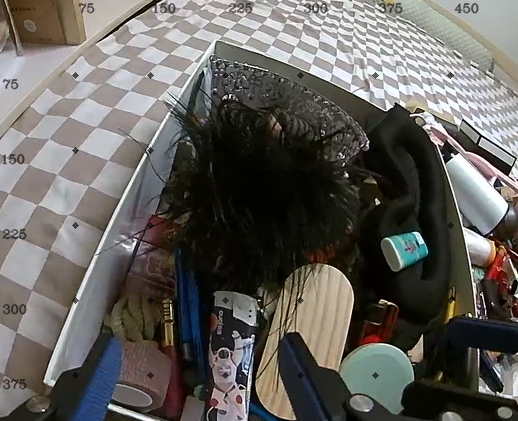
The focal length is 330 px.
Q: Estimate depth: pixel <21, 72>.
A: Its depth is about 32.4 cm.
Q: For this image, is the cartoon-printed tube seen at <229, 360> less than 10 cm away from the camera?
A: no
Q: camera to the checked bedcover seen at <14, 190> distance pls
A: Approximately 25.6 cm.
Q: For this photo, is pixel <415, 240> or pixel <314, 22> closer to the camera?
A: Pixel <415, 240> is closest.
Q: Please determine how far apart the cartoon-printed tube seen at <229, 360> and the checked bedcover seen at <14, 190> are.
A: Estimated: 26.4 cm.
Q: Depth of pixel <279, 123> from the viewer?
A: The depth is 24.4 cm.
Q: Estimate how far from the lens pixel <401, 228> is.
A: It's 24.1 cm away.
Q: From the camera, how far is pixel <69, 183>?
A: It's about 27.6 cm away.
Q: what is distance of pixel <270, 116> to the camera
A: Roughly 24.1 cm.
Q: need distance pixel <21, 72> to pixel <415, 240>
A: I get 48.0 cm.
